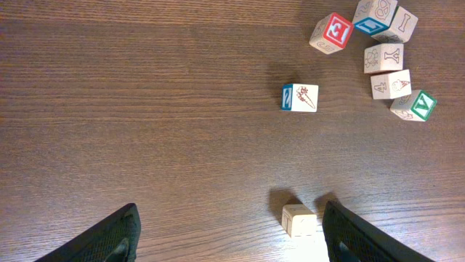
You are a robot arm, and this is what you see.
Prompt: Report the depth value at the single cube seen at (299, 97).
[1] 25.9 centimetres
[2] 88.2 centimetres
[3] 47.8 centimetres
Response: [1]

Prompt: Report the depth value at the pale cube seen at (299, 220).
[1] 16.2 centimetres
[2] 27.6 centimetres
Response: [2]

Prompt: Report the depth value at the red-faced cube seen at (333, 33).
[1] 14.3 centimetres
[2] 25.7 centimetres
Response: [2]

Prompt: Quick check: width of the single cube seen at (299, 97)?
[1] 38.6 centimetres
[2] 8.4 centimetres
[3] 18.1 centimetres
[4] 4.0 centimetres
Response: [4]

